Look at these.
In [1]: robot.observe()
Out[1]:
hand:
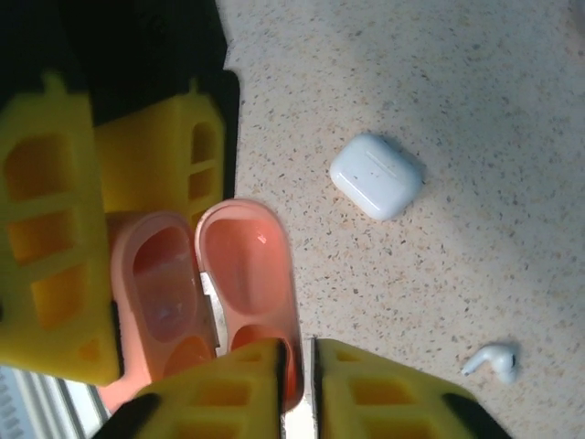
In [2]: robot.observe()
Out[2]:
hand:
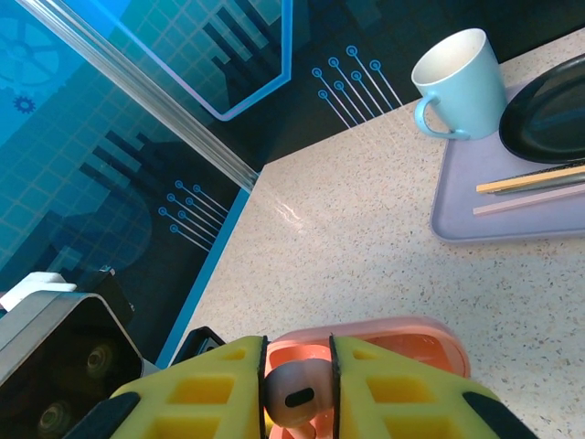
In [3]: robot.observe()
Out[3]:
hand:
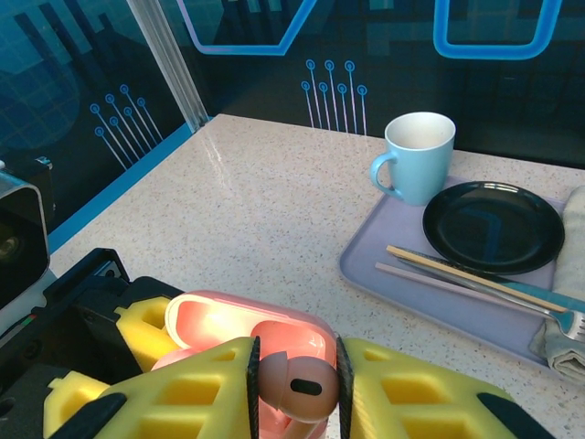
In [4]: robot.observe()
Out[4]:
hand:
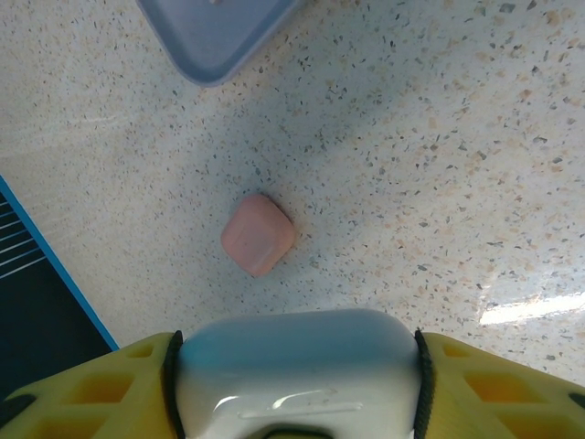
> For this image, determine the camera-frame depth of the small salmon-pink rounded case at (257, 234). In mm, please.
231 mm
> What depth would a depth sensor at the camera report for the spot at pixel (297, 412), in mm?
72 mm
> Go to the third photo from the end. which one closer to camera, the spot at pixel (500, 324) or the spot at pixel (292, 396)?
the spot at pixel (292, 396)
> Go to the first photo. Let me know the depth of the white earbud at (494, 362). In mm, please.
217 mm
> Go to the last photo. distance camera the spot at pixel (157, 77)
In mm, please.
254 mm
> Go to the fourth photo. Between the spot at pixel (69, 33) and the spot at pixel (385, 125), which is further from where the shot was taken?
the spot at pixel (69, 33)
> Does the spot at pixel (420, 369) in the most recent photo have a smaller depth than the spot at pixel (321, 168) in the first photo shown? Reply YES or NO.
YES
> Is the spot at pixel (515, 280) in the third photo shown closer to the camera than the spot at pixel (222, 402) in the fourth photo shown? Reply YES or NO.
NO
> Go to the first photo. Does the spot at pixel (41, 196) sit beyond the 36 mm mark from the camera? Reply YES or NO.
YES
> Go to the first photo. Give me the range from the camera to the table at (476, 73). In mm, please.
247 mm
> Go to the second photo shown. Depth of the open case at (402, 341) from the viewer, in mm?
91 mm
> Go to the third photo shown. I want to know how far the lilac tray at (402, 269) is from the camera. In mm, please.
426 mm
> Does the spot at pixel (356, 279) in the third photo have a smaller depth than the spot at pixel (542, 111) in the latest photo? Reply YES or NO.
NO
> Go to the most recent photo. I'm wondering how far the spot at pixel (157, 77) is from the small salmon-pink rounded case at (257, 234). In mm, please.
136 mm
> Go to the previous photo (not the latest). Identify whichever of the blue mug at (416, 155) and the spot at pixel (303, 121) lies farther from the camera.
the spot at pixel (303, 121)
